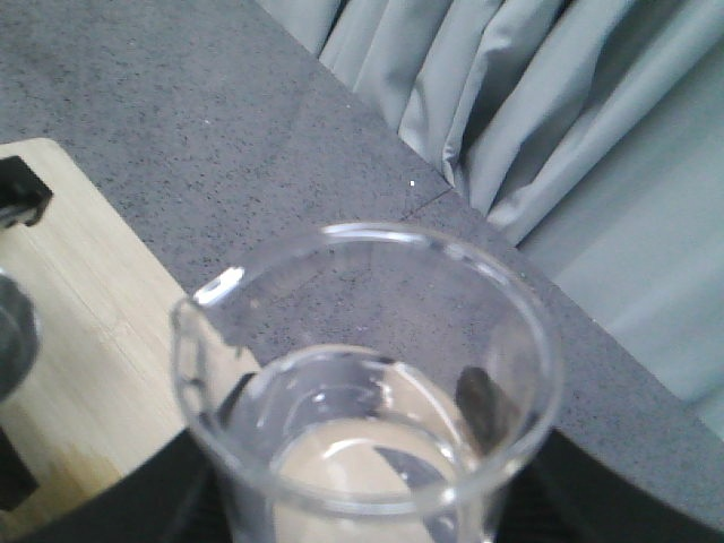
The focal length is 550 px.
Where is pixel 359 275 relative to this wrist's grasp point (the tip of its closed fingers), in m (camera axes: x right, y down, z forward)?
(-0.002, -0.028, 0.017)

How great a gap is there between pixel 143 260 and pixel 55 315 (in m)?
0.055

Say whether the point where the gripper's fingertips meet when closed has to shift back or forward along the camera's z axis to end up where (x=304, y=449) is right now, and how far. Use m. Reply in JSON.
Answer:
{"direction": "back", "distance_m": 0.032}

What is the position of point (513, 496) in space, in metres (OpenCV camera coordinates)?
(0.021, 0.033, 0.079)

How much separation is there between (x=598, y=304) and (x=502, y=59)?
249 mm

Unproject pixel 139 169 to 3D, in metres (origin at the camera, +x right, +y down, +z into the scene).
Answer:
(-0.152, -0.061, 0.375)

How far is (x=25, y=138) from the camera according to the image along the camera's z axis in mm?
346

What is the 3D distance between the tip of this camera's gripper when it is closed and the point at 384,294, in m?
0.029

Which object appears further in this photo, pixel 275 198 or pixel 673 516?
pixel 275 198

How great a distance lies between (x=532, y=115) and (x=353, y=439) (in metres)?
0.441

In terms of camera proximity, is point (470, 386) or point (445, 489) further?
point (470, 386)

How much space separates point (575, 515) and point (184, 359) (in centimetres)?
5.4

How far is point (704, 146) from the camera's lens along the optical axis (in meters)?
0.461

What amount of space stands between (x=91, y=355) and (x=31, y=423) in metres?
0.039

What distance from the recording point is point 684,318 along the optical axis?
485mm

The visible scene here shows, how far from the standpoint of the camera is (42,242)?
287mm

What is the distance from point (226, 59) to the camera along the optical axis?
0.511 metres

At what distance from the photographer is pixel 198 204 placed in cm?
38.0

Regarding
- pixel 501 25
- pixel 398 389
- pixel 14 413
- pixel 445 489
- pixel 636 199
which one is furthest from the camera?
pixel 636 199

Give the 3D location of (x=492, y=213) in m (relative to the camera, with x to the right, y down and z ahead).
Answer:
(0.126, -0.046, 0.552)

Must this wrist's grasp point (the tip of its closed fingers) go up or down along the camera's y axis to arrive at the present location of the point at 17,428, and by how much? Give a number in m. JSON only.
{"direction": "down", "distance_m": 0.037}

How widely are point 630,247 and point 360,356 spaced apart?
0.483m

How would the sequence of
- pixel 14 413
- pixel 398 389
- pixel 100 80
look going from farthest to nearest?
pixel 100 80, pixel 14 413, pixel 398 389

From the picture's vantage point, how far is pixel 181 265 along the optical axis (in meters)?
0.341

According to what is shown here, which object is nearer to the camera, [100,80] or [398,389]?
[398,389]

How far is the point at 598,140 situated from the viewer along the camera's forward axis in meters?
0.460

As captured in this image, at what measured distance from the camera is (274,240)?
1.297 feet
